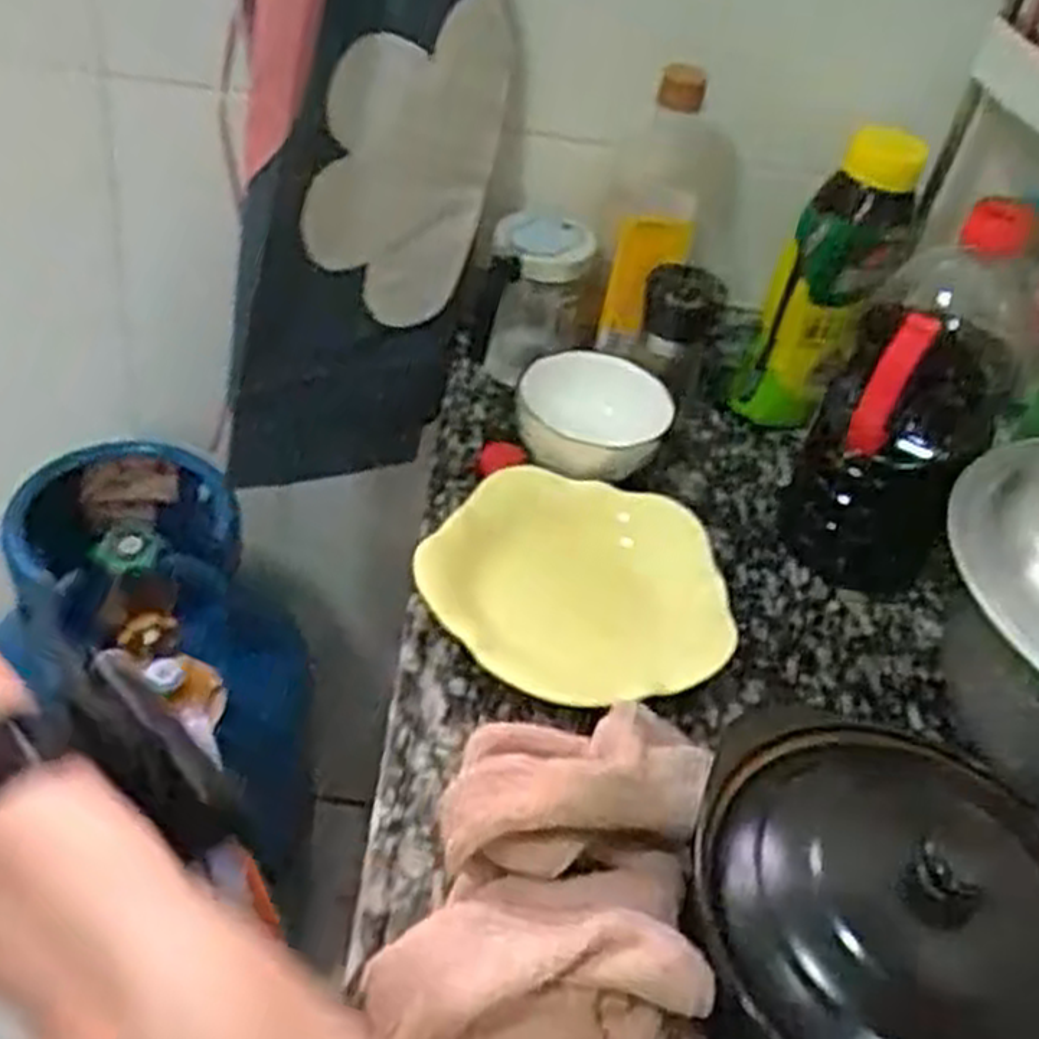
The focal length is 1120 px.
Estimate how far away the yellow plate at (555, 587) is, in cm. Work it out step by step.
Opposite edges: (415, 587), (726, 587)
Actual size: about 20.4 cm
Size in pixels = 726 - 415 = 311 px
Distance = focal length * actual size / size in pixels = 1120 * 20.4 / 311 = 73.5 cm
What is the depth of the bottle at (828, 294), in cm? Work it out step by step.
Opposite edges: (916, 135), (743, 420)
Actual size: about 26.0 cm
Size in pixels = sqrt((916 - 743)^2 + (420 - 135)^2) = 333 px
Distance = focal length * actual size / size in pixels = 1120 * 26.0 / 333 = 87.4 cm
